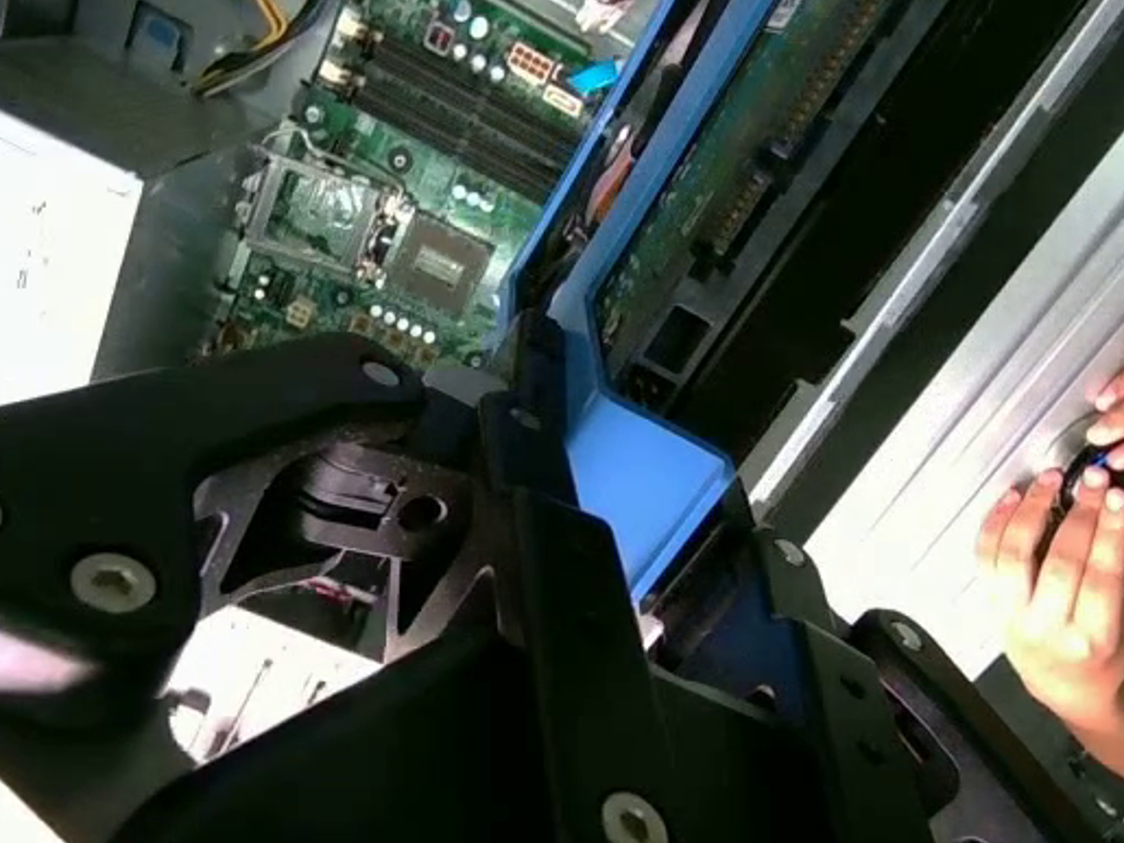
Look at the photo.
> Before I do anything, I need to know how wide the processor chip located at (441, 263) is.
Somewhere near 4.0 cm.
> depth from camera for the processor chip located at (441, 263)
Depth: 42.8 cm.
